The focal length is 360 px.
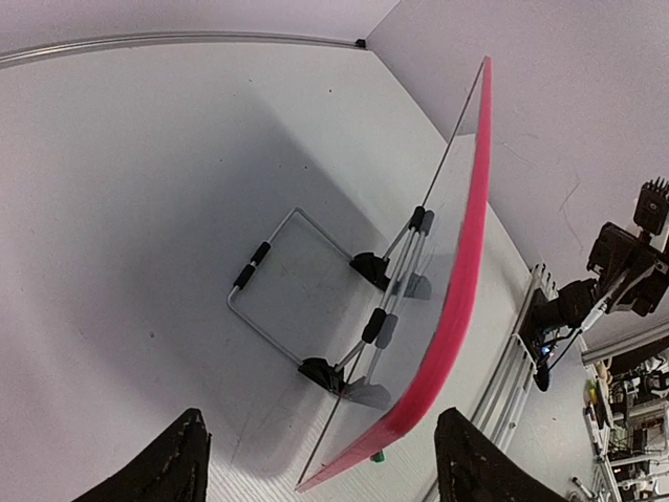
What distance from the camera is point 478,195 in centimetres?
10.5

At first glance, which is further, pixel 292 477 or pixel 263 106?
pixel 263 106

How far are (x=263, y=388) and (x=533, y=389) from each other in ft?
1.744

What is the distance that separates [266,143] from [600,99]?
2.301 feet

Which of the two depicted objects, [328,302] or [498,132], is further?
[498,132]

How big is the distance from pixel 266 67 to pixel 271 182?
24.7 cm

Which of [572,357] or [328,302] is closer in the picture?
[328,302]

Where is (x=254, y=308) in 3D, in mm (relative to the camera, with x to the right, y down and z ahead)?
(-79, 57, 344)

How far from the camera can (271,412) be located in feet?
1.001

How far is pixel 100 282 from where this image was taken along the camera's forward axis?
262 millimetres

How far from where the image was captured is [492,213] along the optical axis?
79.0 centimetres

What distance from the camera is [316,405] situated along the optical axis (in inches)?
13.19

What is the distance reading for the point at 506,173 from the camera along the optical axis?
30.67 inches

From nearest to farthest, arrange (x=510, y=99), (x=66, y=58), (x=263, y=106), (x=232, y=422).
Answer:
(x=232, y=422) < (x=66, y=58) < (x=263, y=106) < (x=510, y=99)

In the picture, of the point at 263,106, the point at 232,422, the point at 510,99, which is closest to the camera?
the point at 232,422

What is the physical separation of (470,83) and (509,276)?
1.501ft

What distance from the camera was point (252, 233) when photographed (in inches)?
15.01

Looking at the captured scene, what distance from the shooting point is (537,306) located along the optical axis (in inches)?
26.69

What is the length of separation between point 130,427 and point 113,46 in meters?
0.468

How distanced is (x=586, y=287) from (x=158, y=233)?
0.704 meters

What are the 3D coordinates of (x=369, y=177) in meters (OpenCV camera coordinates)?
(0.056, -0.115, 0.553)

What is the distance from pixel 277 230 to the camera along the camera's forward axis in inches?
15.87

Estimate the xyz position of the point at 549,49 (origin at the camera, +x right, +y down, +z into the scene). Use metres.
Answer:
(0.477, -0.438, 0.600)
